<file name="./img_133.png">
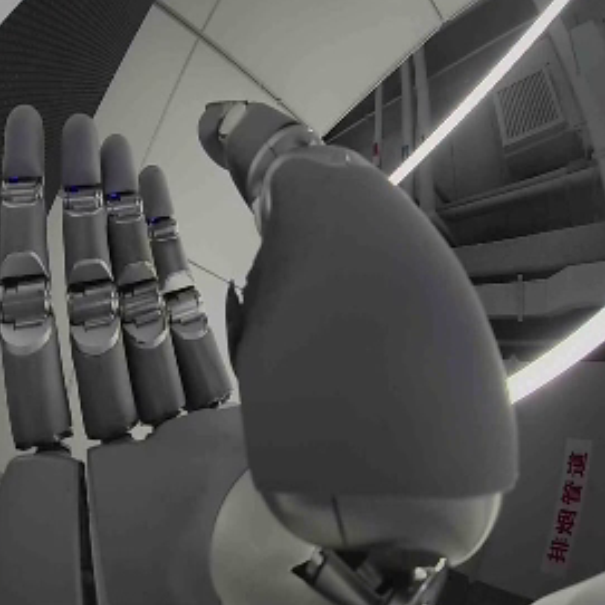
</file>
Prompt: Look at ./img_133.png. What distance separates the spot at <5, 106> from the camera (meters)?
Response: 0.19 metres

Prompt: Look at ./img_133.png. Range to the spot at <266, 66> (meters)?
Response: 1.23 metres

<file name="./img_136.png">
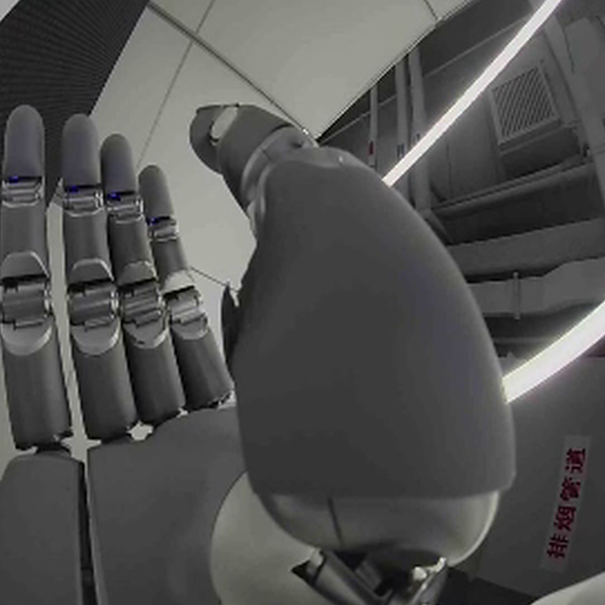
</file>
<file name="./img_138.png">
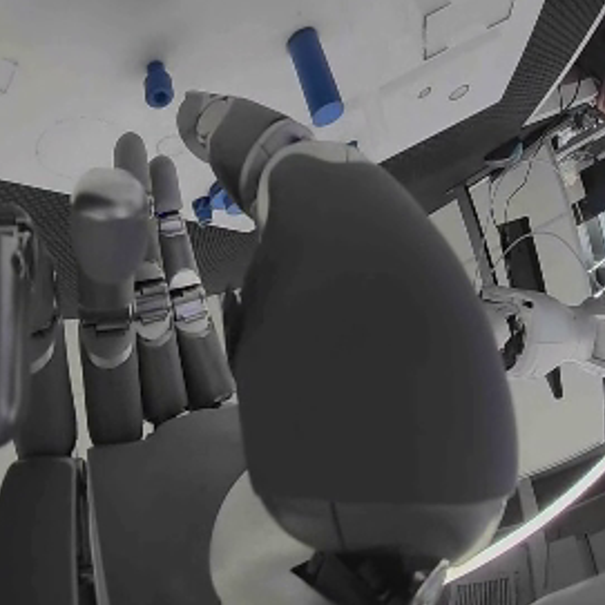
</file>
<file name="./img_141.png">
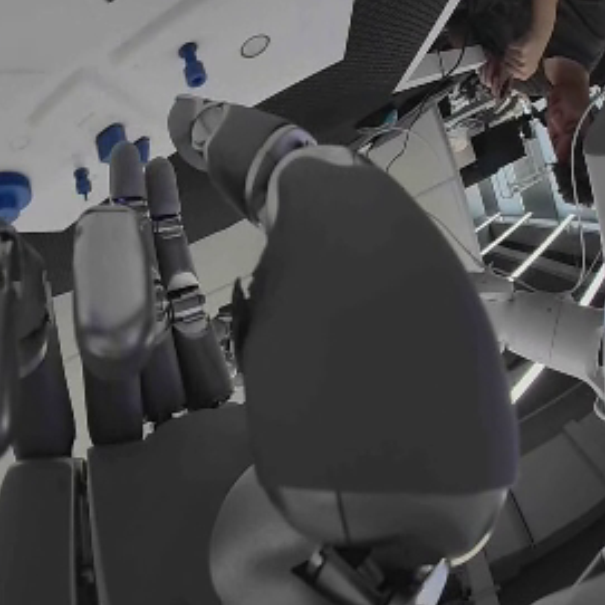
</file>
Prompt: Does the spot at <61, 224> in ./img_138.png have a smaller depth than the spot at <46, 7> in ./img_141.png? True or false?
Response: False

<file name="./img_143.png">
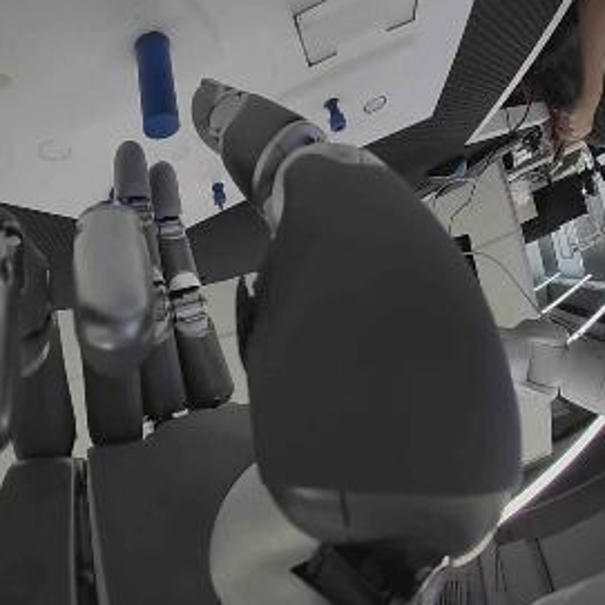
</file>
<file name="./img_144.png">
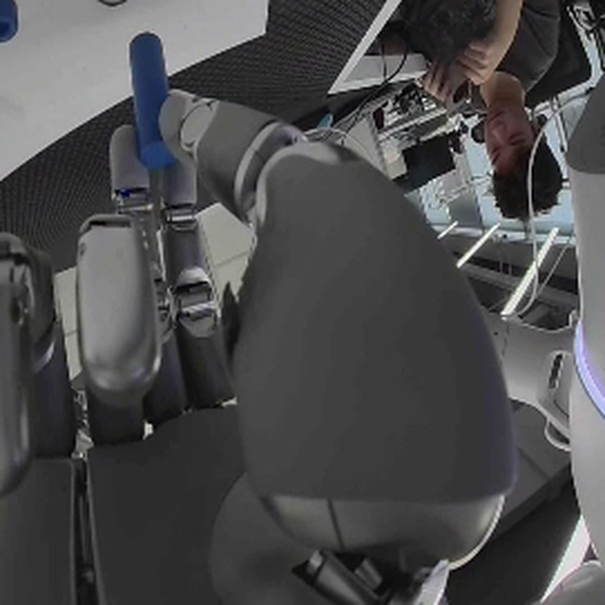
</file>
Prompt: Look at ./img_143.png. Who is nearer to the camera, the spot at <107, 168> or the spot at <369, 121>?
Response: The spot at <107, 168>

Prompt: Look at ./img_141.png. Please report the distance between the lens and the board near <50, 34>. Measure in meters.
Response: 0.08 metres

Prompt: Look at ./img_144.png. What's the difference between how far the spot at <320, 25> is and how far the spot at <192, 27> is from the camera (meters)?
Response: 0.08 metres

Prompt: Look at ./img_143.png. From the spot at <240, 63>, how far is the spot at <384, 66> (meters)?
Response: 0.12 metres

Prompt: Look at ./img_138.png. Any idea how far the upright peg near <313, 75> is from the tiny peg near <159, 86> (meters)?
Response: 0.07 metres

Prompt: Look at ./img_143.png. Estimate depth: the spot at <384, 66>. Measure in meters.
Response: 0.20 metres

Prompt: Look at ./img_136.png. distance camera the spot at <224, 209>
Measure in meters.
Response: 1.45 metres

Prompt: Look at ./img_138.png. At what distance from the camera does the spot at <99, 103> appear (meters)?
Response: 0.12 metres

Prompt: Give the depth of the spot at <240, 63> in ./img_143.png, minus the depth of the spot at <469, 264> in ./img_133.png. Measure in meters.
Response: -2.14 metres

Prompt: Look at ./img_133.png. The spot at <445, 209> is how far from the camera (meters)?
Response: 2.63 metres

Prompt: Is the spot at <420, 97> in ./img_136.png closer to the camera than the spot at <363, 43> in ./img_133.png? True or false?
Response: False

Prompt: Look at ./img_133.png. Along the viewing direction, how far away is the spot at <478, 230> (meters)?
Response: 2.74 metres

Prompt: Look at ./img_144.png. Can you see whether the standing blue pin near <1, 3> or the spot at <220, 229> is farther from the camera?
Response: The spot at <220, 229>

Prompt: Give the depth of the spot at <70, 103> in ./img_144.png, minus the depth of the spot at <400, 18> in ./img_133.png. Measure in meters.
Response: -1.01 metres

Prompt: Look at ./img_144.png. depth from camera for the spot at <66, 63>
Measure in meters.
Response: 0.10 metres

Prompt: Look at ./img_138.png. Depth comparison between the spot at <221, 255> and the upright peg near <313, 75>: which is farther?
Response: The spot at <221, 255>

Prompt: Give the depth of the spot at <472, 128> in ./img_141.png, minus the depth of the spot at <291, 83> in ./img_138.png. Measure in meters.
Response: 2.20 metres

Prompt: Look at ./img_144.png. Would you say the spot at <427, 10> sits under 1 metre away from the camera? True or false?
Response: True

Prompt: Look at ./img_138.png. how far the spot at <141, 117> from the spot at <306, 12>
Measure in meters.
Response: 0.11 metres

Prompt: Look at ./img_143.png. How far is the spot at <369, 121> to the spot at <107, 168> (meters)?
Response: 0.25 metres

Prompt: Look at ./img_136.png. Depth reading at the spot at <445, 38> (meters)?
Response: 2.72 metres

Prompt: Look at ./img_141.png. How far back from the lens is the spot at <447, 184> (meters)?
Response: 1.25 metres

